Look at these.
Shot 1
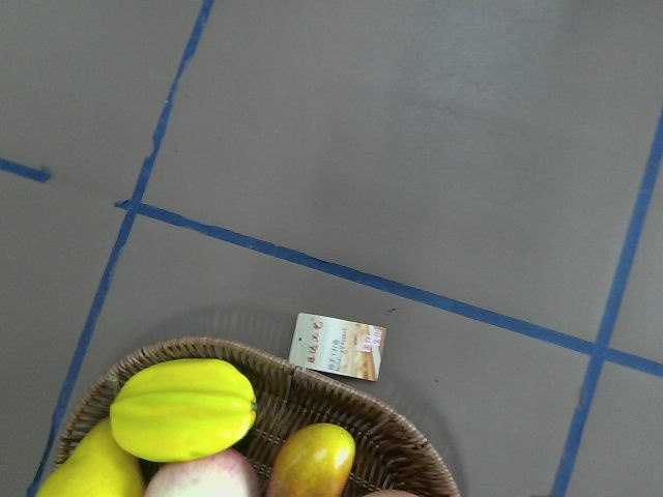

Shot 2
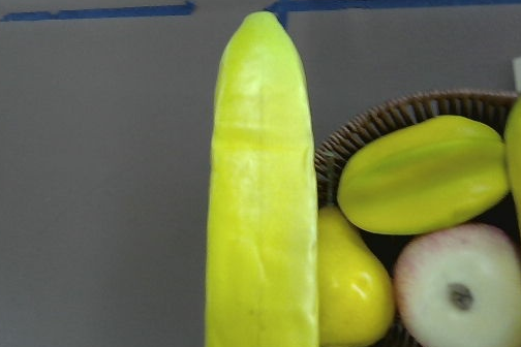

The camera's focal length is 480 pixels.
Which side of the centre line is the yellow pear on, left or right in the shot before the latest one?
Left
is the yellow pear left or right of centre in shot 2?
Right
